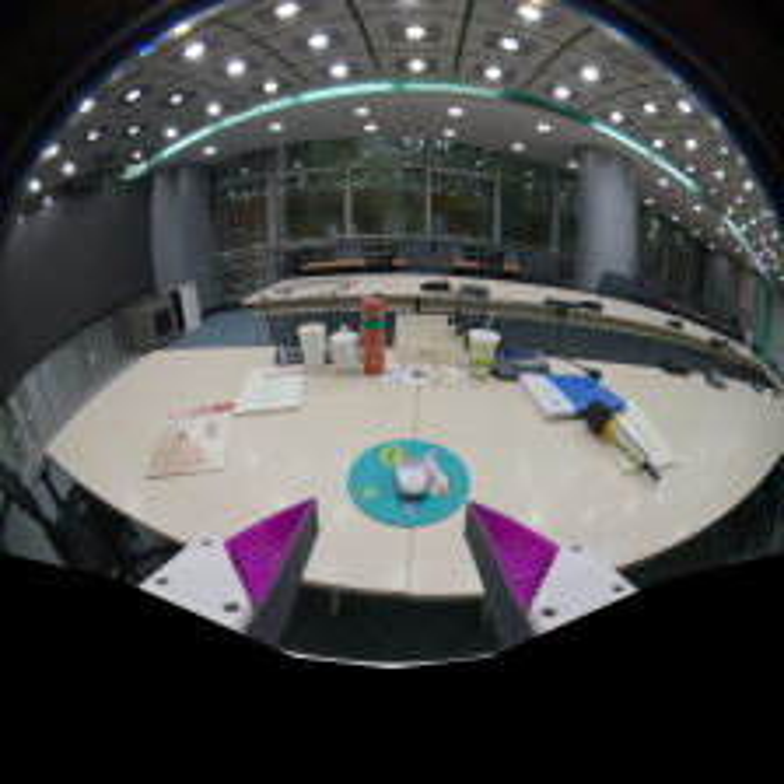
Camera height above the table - 41.4 cm.
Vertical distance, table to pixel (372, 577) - 0.0 cm.
